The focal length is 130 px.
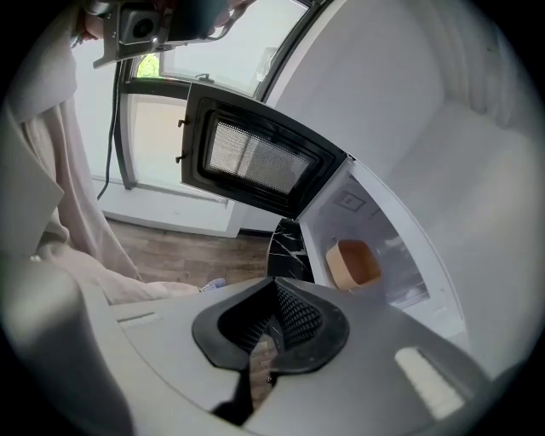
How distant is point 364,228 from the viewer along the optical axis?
43.0cm

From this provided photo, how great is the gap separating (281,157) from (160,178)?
115.1cm

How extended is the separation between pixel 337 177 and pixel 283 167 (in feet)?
0.422

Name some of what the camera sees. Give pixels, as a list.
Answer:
- white microwave (399,247)
- tan food container (354,263)

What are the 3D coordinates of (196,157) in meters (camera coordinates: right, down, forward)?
(-0.171, -0.131, 0.243)

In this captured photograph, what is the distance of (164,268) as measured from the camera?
25.43 inches

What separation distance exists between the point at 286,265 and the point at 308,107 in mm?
566

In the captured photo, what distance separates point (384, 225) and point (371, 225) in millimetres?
47

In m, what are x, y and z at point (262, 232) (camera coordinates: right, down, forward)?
(-0.096, 0.124, 1.074)

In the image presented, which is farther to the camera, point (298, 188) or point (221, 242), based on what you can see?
point (221, 242)

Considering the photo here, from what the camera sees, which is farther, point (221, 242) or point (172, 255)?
point (221, 242)

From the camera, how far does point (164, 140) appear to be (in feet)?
2.181

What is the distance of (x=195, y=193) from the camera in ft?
3.250

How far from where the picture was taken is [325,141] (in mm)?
221

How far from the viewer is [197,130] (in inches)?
7.85

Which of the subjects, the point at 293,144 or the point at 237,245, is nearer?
the point at 293,144

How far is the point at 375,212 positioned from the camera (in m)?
0.387

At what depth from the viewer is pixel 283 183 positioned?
313mm
